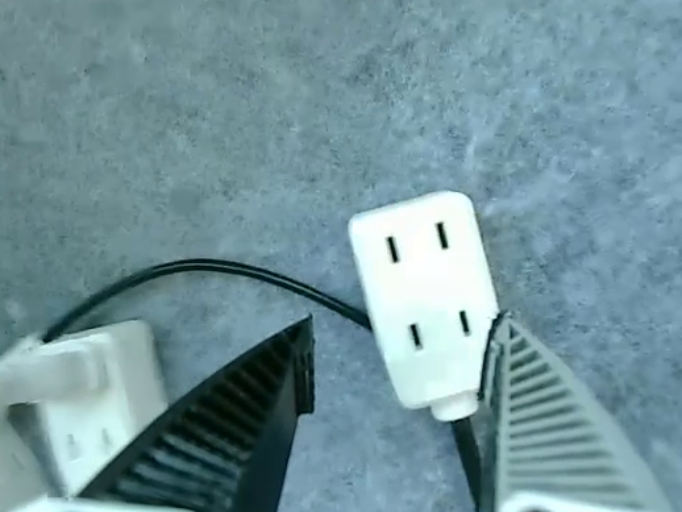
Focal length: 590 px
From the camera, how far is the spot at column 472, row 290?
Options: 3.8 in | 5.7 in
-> 5.7 in
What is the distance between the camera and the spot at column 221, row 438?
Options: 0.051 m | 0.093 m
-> 0.093 m
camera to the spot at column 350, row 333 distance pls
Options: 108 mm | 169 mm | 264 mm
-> 169 mm
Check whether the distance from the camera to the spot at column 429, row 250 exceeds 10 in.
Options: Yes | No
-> No
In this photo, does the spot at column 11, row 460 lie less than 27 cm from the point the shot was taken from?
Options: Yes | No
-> Yes
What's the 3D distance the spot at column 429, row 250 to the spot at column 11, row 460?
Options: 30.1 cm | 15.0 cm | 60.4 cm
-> 15.0 cm
